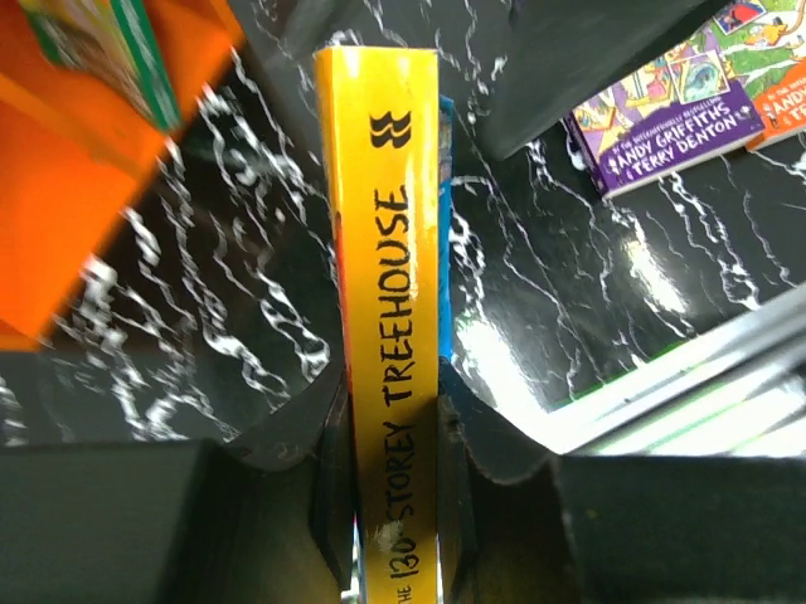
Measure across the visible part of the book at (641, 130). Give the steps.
Physical size ≈ 13.6 cm
Edge pixels: (585, 161), (736, 79)
Apparent size = sqrt((736 - 585)^2 + (161 - 79)^2) = 172 px
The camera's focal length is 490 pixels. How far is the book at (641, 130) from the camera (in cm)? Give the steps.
Depth = focal length * physical size / apparent size = 490 * 13.6 / 172 = 38.7 cm
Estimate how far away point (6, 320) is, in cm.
42.1
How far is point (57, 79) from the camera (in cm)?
43.7
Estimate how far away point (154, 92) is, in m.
0.390
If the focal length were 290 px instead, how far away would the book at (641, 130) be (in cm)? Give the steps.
Depth = focal length * physical size / apparent size = 290 * 13.6 / 172 = 22.9 cm
